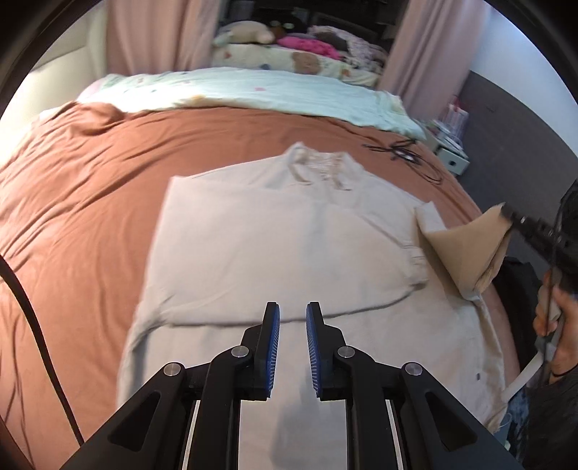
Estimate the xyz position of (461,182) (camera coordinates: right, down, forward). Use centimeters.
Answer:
(129.7, -51.2, 126.2)

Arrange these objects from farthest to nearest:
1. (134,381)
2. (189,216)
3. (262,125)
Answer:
(262,125) → (189,216) → (134,381)

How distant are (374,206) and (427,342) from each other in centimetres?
30.1

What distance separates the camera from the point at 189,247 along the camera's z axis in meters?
0.301

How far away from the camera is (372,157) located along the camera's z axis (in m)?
0.600

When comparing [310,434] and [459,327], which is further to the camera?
[459,327]

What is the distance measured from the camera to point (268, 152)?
49.6cm

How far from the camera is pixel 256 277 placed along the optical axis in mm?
299

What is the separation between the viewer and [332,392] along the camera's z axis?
65 millimetres

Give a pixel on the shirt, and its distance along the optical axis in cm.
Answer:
(274, 246), 33.6 cm

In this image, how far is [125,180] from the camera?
0.359m

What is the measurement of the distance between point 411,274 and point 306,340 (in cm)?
21.2

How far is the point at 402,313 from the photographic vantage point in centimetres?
31.4

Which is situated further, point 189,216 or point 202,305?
point 189,216

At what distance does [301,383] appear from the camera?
0.231 m

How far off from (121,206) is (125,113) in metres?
0.492

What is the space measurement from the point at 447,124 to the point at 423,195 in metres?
1.263

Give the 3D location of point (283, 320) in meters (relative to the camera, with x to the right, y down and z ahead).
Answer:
(-0.009, 0.089, 0.272)

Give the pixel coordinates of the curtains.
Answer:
(158,39)
